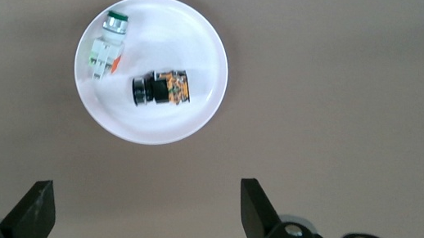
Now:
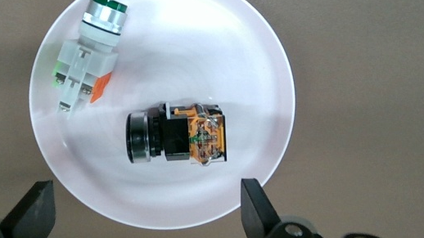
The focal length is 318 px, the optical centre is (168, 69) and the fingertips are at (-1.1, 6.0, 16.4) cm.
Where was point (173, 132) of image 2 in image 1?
[158, 87]
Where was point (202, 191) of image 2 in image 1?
[177, 121]
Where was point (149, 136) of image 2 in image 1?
[145, 90]
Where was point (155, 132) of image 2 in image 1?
[148, 88]
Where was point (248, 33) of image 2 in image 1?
[201, 29]
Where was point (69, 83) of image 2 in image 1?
[99, 63]
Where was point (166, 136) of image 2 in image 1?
[155, 90]
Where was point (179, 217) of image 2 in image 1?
[164, 136]
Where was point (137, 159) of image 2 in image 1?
[139, 104]
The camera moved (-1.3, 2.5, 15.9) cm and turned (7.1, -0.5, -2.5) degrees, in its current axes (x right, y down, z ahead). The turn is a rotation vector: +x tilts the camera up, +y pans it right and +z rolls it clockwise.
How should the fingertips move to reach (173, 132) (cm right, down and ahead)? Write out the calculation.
Same point in image 1: (158, 87)
Lens distortion: small, but the point shifts too little to triangulate reliably
Depth by eye ~ 21.1 cm
Right of the camera = (x - centre x) * depth / focal length = (173 - 168) * 21.1 / 318 = 0.3 cm
Down from the camera = (y - centre y) * depth / focal length = (132 - 69) * 21.1 / 318 = 4.2 cm
Offset = (right, down, depth) - fingertips = (0.3, 4.2, 21.1) - (-1.1, 6.0, 16.4) = (1.4, -1.8, 4.7) cm
Would closing now pinch that exact spot? no
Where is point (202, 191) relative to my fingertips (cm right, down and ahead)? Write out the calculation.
Same point in image 1: (177, 121)
Lens distortion: small
Corrected for the turn = (177, 121) rotated by (-7.1, 0.5, 2.5) degrees = (177, 163)
Parallax in y = 163 - 191 = -28 px
Pixels from centre = 163 - 69 = 94 px
Depth = (focal length * move down - pixels from centre * move ahead) / parallax = (318 * 2.5 - 94 * 15.9) / (-28) = (795 - 1494.6) / (-28) = -699.6 / (-28) = 25.0 cm
Right of the camera = (x - centre x) * depth / focal length = (202 - 168) * 25.0 / 318 = 2.7 cm
Down from the camera = (y - centre y) * depth / focal length = (191 - 69) * 25.0 / 318 = 9.6 cm
Offset = (right, down, depth) - fingertips = (2.7, 9.6, 25.0) - (-1.1, 6.0, 16.4) = (3.8, 3.6, 8.6) cm
Would closing now pinch that exact spot? no
